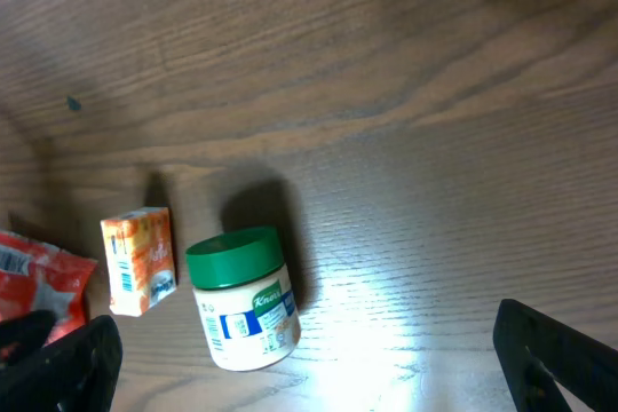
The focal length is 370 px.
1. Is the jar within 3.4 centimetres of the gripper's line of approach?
No
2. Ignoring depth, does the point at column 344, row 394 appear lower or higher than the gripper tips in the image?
Lower
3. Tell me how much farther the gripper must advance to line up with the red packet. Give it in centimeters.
20.7
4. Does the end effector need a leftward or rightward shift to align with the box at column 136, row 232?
left
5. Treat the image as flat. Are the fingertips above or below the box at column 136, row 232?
Below
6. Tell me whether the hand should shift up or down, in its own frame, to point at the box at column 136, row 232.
down
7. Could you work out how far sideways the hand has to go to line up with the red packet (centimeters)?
left: 23.9
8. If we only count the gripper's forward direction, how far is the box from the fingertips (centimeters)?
16.9
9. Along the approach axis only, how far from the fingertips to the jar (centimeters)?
12.0
